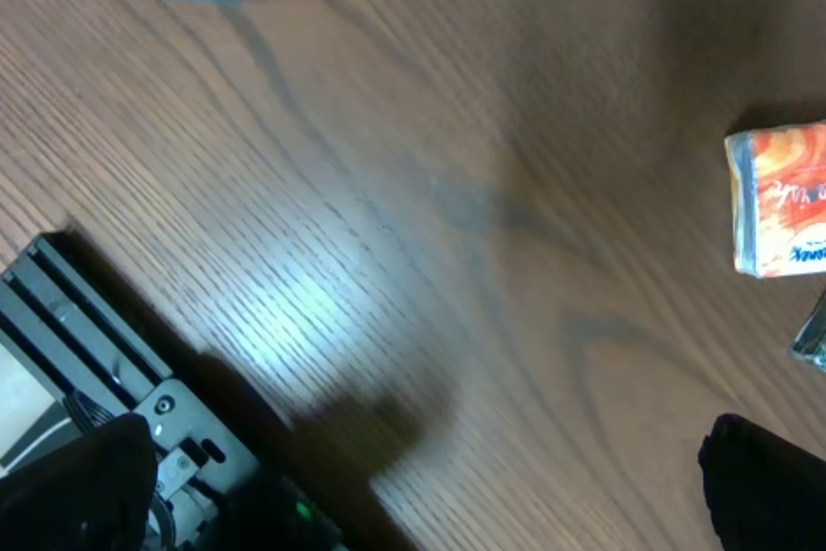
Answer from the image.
What's the forward offset of the orange packet seen at <793, 195> from the fingertips along the tool axis? -> Around 0.186 m forward.
Is the orange packet seen at <793, 195> sitting left or right of the fingertips? -> For the orange packet seen at <793, 195>, it's right.
